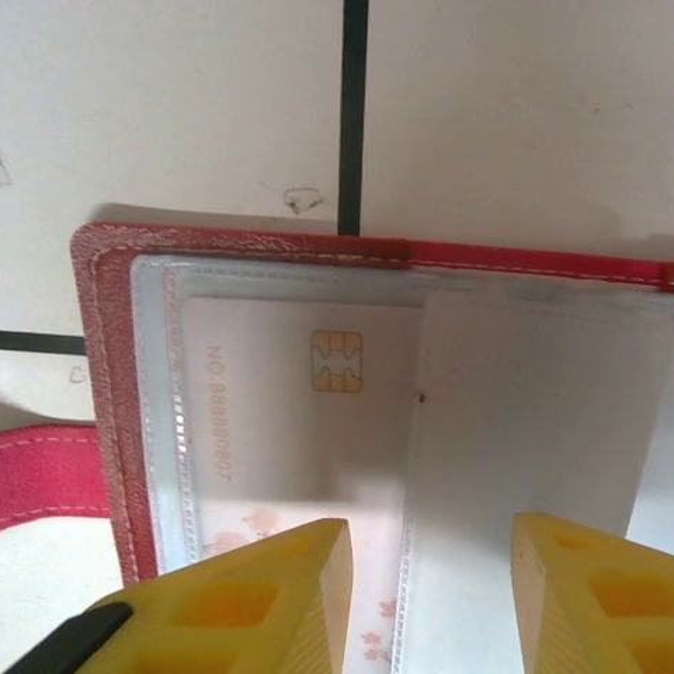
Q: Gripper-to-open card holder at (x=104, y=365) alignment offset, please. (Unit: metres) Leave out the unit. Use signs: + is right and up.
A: -0.060, 0.023
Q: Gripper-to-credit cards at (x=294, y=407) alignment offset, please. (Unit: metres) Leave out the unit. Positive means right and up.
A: -0.025, 0.017
